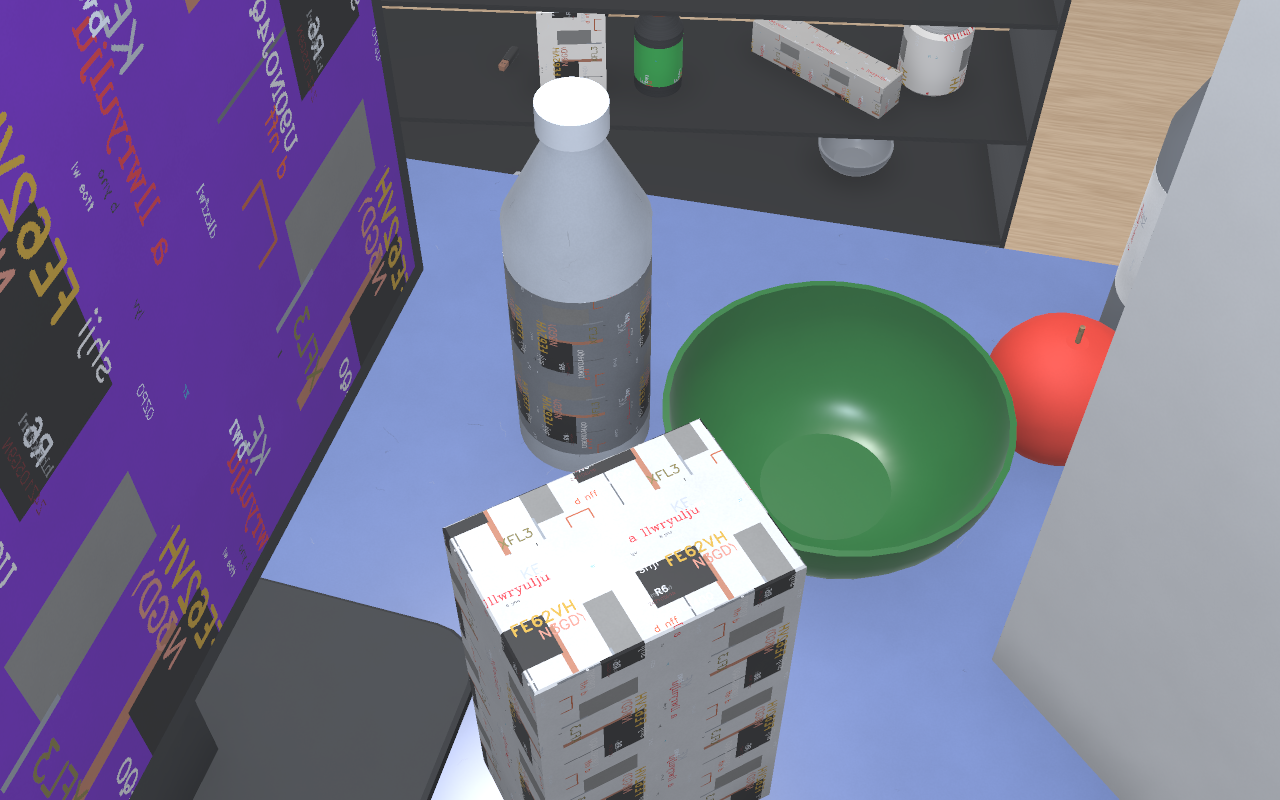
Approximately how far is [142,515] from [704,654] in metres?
0.19

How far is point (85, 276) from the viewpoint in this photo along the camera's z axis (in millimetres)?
421

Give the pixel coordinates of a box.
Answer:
(630, 628)

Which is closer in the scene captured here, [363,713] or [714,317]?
[363,713]

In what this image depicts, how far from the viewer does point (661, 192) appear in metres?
1.84

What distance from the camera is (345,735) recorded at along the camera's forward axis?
0.62 m

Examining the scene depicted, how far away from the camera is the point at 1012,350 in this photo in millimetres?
689

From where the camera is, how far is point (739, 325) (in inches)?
27.93

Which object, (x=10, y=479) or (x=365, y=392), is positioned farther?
(x=365, y=392)

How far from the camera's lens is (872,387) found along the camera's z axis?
72.7 centimetres

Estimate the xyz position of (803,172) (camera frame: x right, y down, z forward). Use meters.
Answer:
(0.206, -0.287, 1.862)

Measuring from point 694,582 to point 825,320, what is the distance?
0.28m

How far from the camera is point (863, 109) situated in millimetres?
1693

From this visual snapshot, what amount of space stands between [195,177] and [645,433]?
305 millimetres

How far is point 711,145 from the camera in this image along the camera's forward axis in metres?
1.89

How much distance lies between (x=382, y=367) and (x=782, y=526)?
0.731 feet

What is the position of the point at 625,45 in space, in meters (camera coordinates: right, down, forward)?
(-0.017, -0.425, 1.770)
